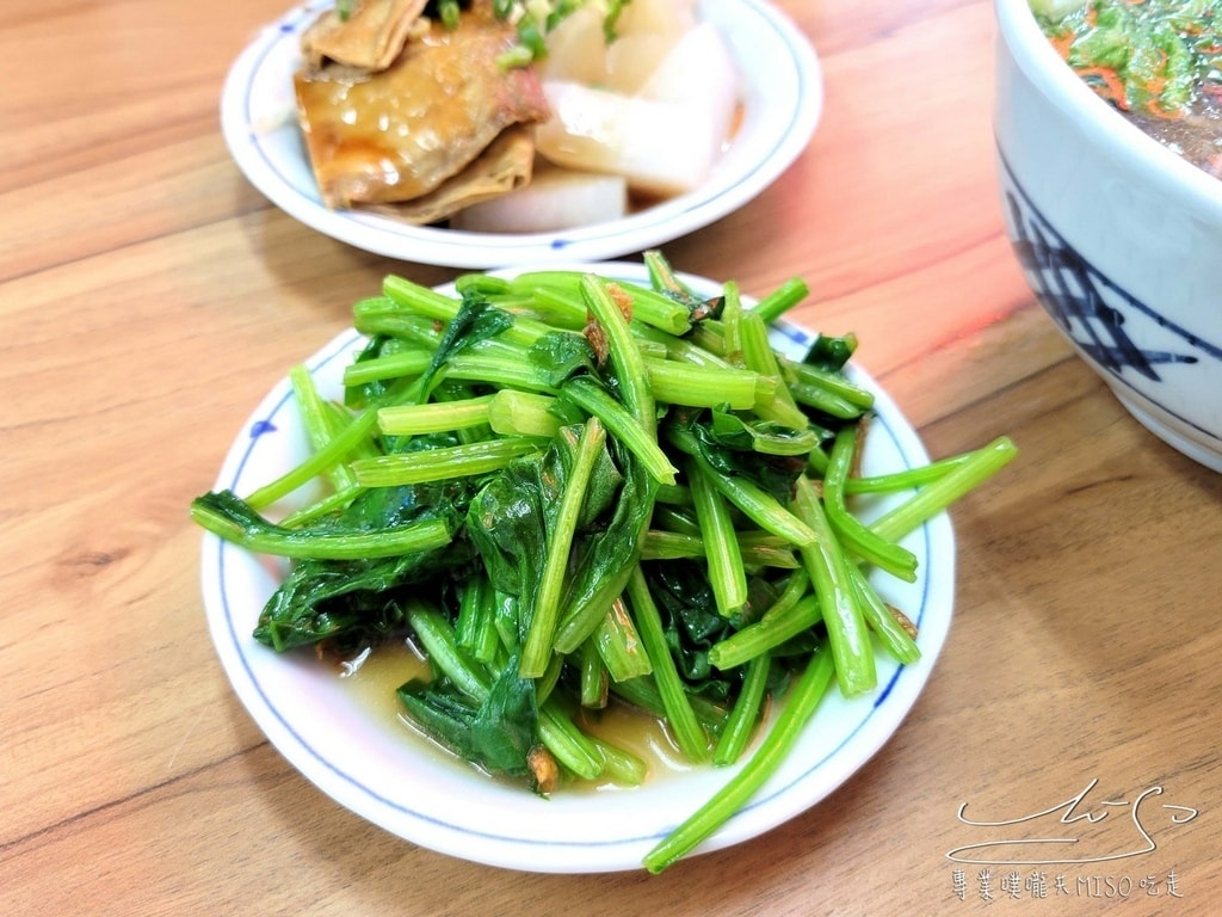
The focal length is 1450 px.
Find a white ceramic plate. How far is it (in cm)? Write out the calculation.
Position in the image: (501, 808)
Endpoints: (226, 668), (911, 705)
Span in the image = sqrt((911 - 226)^2 + (705 - 668)^2) = 686 px
True span: about 13.2 cm
Depth = focal length * true span / span in the image = 1450 * 13.2 / 686 = 27.9 cm
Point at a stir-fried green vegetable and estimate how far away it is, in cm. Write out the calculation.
Position in the image: (596, 521)
Endpoints: (204, 497), (913, 564)
Span in the image = sqrt((913 - 204)^2 + (564 - 497)^2) = 712 px
True span: about 14.6 cm
Depth = focal length * true span / span in the image = 1450 * 14.6 / 712 = 29.7 cm
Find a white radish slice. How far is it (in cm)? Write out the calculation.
Position in the image: (625, 137)
Endpoints: (538, 124), (711, 159)
Span in the image = sqrt((711 - 538)^2 + (159 - 124)^2) = 177 px
True span: about 5.2 cm
Depth = focal length * true span / span in the image = 1450 * 5.2 / 177 = 42.6 cm
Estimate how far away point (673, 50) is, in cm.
45.3
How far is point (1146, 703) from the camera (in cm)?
30.4
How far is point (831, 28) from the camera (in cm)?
52.8
